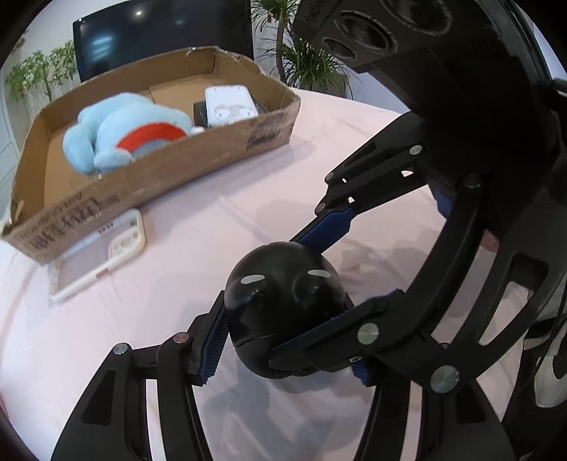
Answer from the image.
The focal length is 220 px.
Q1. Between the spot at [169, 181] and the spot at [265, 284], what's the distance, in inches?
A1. ~7.5 inches.

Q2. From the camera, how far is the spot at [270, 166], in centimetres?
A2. ~28.3 centimetres.

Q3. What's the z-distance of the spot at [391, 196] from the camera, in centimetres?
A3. ~10.7 centimetres.

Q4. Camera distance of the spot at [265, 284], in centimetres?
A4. ~9.8 centimetres.

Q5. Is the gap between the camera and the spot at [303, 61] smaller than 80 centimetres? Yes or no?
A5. No.

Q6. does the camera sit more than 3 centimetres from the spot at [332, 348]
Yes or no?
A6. Yes.

